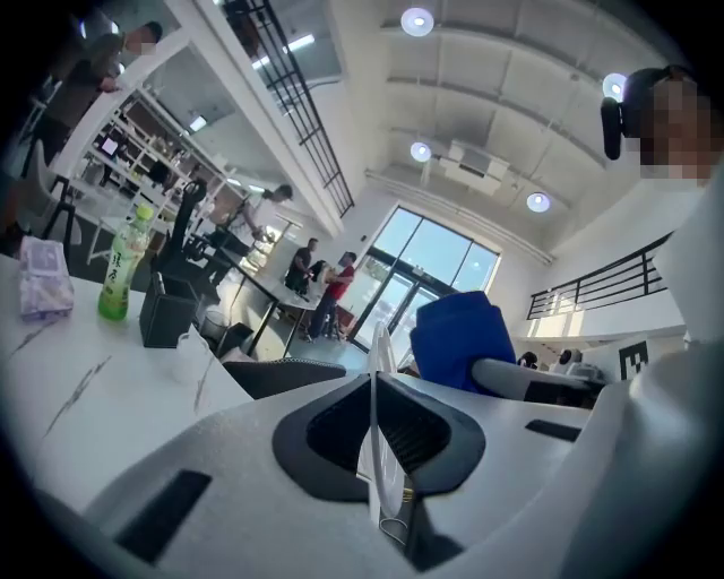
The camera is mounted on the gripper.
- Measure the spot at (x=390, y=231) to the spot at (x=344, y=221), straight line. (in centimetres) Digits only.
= 150
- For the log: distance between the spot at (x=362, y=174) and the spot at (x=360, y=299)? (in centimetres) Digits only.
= 397
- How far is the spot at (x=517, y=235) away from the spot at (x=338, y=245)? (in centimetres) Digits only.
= 522
